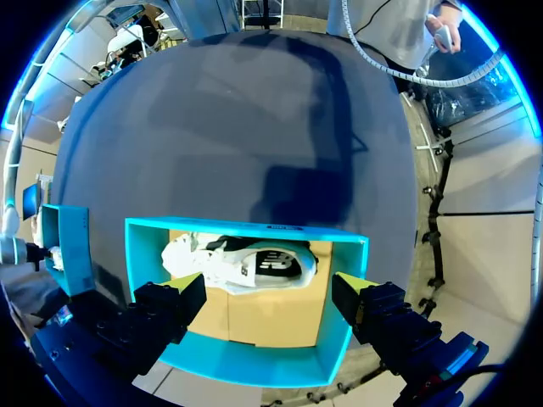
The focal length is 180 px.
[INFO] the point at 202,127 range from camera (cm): 37
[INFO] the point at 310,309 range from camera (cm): 34
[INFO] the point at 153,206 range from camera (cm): 37
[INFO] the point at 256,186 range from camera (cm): 36
